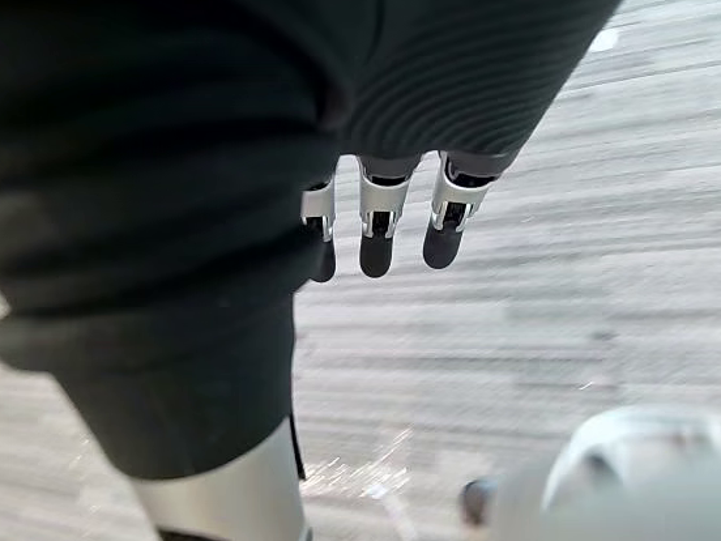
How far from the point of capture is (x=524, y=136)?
0.106 meters

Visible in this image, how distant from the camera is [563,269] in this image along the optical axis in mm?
574

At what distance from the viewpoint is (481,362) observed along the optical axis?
551 mm

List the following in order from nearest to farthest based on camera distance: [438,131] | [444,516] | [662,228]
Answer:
[438,131], [444,516], [662,228]

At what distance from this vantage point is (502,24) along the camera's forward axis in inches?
2.59

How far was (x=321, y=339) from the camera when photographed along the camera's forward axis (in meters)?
0.635

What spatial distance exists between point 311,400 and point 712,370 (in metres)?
0.516

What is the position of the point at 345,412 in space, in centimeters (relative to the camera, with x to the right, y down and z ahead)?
(-2.2, 21.3, 57.6)

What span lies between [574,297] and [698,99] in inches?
14.40

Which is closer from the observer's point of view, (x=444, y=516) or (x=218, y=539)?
(x=218, y=539)

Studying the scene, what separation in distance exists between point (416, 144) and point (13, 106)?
74 millimetres

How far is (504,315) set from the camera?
22.40 inches

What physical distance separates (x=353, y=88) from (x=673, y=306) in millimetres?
607

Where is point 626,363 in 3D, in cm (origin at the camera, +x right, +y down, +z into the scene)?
(33.4, 11.9, 50.4)

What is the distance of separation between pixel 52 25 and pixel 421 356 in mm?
573

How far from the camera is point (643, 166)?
60.6 centimetres

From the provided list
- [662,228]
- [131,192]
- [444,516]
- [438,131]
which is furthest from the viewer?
[662,228]

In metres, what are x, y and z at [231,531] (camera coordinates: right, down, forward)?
(-0.022, 0.045, 0.064)

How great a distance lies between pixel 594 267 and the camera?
0.565m

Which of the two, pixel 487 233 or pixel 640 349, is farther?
pixel 487 233

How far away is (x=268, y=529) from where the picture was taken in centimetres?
6.9

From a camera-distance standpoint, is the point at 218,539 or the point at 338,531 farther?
the point at 338,531

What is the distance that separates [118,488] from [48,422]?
24.2 cm
